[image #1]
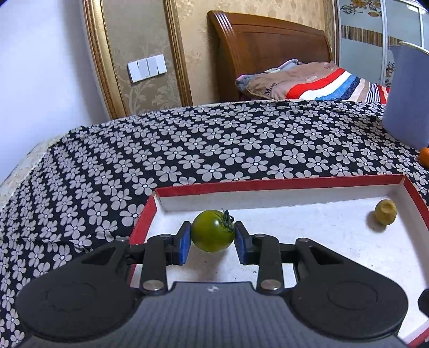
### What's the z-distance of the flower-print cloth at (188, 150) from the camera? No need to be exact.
13 inches

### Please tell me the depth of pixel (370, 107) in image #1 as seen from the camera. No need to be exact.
17 inches

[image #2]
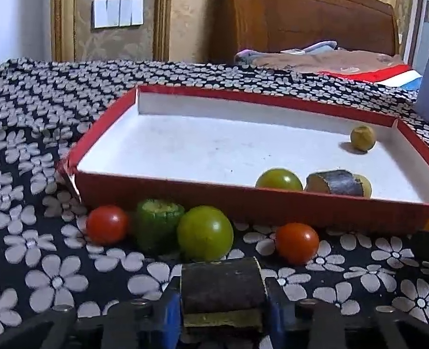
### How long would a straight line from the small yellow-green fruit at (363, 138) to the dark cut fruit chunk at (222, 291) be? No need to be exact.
11 inches

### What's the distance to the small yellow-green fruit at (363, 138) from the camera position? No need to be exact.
14 inches

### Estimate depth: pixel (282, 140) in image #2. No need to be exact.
15 inches

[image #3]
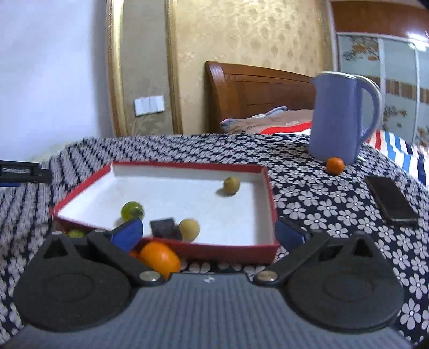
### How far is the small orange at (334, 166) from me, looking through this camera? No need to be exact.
15 inches

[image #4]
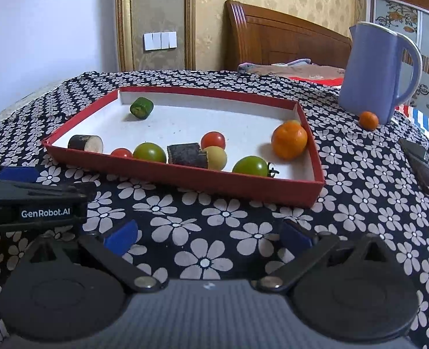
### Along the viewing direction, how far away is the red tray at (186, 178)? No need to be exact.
7 inches

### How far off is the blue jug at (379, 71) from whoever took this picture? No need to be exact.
13 inches

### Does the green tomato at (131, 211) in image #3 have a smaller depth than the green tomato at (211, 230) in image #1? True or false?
False

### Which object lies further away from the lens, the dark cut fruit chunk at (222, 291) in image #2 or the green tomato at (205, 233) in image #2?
The green tomato

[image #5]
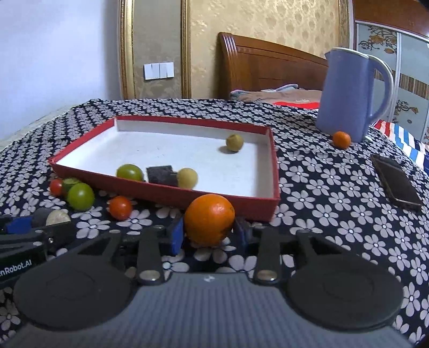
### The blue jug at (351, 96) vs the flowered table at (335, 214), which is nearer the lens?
The flowered table

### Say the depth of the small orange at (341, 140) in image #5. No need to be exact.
14 inches

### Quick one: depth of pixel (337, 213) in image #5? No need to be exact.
8 inches

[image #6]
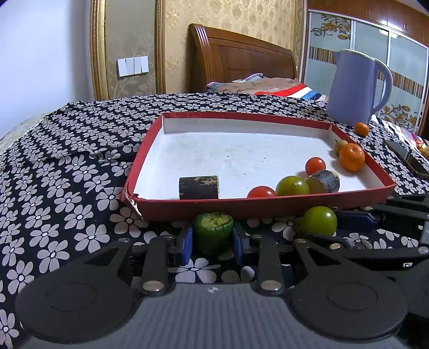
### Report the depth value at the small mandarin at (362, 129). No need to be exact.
16 inches

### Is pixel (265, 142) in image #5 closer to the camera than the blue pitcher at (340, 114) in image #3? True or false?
True

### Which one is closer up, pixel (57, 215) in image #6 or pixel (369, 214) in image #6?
Pixel (369, 214) in image #6

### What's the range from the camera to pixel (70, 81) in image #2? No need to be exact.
22 inches

